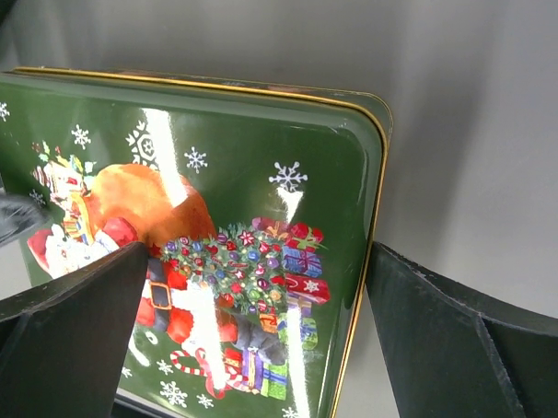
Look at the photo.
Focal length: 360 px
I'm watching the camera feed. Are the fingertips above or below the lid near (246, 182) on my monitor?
below
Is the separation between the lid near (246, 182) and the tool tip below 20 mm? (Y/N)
N
